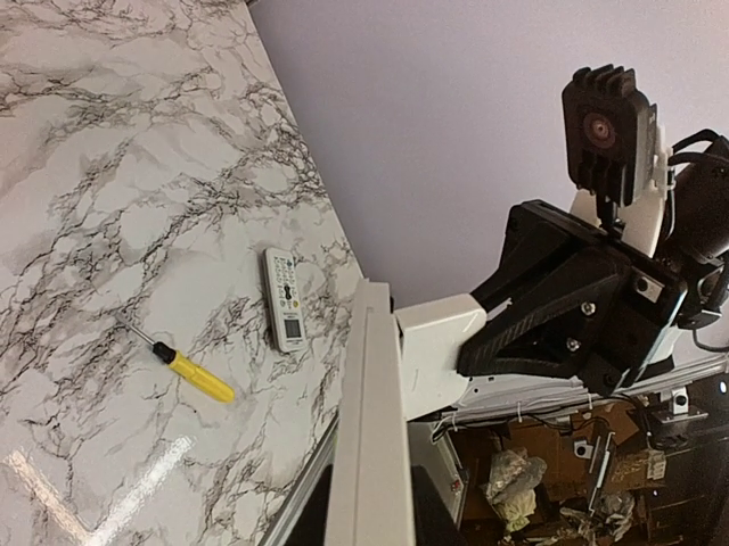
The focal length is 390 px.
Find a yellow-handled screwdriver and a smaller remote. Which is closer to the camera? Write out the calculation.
Yellow-handled screwdriver: at (196, 374), depth ≈ 32.8 cm
Smaller remote: at (285, 300), depth ≈ 46.7 cm
Comparison: 32.8 < 46.7
Closer: yellow-handled screwdriver
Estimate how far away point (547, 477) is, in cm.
242.6
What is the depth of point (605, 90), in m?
0.109
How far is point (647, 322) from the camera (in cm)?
14.5
